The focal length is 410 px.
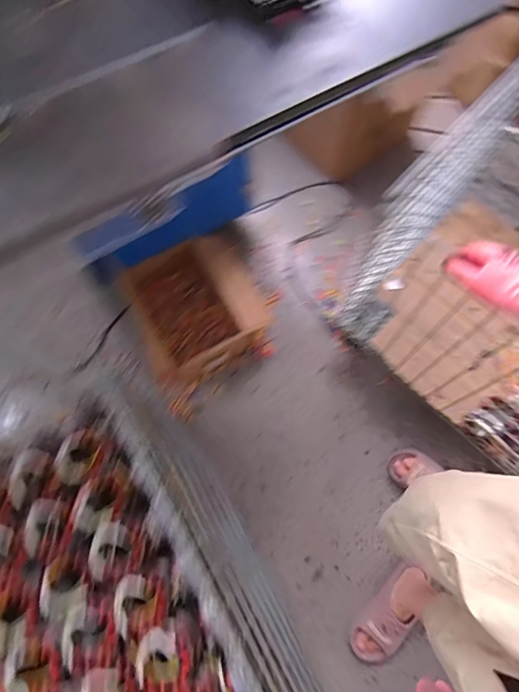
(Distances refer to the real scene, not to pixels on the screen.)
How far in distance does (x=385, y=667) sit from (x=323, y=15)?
129.9cm

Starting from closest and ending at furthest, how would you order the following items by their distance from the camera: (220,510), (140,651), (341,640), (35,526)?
(140,651) < (35,526) < (220,510) < (341,640)

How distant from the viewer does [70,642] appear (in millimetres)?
625

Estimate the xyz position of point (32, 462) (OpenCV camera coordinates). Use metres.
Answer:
(-0.410, 0.210, 0.735)

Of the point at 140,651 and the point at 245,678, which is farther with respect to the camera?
the point at 140,651

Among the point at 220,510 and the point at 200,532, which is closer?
the point at 200,532

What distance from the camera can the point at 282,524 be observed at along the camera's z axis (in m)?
1.084

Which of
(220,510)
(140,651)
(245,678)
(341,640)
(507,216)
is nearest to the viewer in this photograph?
(245,678)

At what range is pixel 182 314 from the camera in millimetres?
1257

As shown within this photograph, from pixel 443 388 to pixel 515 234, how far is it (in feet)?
1.927

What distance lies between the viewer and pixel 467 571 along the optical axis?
52.5 cm

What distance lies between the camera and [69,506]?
28.15 inches

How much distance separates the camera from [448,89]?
4.772 ft

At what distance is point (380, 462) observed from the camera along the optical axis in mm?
1128

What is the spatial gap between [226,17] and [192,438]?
908 millimetres

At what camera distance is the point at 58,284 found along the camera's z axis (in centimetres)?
115.9

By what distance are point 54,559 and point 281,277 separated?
93.5 cm

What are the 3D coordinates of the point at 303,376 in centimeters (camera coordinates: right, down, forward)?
(12.9, 9.0, 119.9)

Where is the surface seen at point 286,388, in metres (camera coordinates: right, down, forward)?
(0.078, 0.124, 1.179)

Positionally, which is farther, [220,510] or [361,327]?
[361,327]

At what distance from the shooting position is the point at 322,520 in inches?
42.73

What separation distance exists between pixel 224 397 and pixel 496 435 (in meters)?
0.715

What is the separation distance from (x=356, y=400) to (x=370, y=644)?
588 mm
